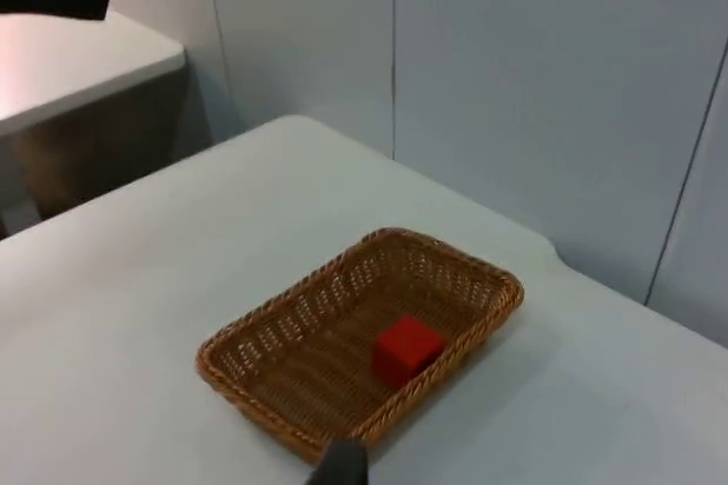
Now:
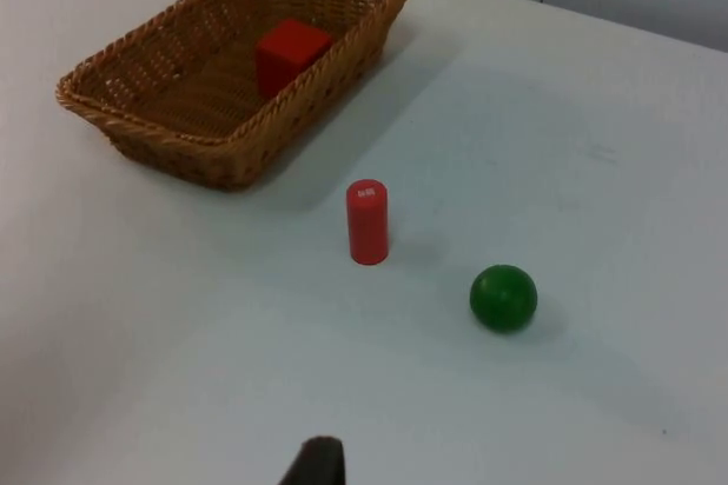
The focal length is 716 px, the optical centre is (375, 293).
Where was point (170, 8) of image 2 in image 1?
[304, 280]
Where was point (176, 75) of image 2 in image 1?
[300, 337]
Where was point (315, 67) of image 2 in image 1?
[425, 374]
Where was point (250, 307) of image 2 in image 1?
out of view
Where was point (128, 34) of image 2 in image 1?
[266, 303]
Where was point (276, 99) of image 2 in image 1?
[386, 405]
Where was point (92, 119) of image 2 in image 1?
[223, 396]
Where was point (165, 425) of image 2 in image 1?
out of view
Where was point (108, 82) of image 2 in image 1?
[241, 346]
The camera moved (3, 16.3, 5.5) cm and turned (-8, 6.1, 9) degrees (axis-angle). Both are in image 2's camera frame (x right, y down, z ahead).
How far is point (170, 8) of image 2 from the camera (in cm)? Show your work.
Match in image 1: (304, 280)
Lens distortion: small
Without the rotation = (304, 280) rotated by (8, -6.1, -9) degrees = (216, 196)
Parallax in y = 196 - 8 = 188 px
Pixels from centre = 196 - 293 = -97 px
Depth = (focal length * move down - pixels from centre * move ahead) / parallax = (716 * 16.3 - (-97) * 5.5) / 188 = (11670.8 - (-533.5)) / 188 = 12204.3 / 188 = 64.9 cm
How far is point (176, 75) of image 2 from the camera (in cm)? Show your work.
Match in image 1: (300, 337)
Lens distortion: small
Without the rotation = (300, 337) rotated by (8, -6.1, -9) degrees = (222, 255)
Parallax in y = 255 - 75 = 180 px
Pixels from centre = 255 - 293 = -38 px
Depth = (focal length * move down - pixels from centre * move ahead) / parallax = (716 * 16.3 - (-38) * 5.5) / 180 = (11670.8 - (-209)) / 180 = 11879.8 / 180 = 66.0 cm
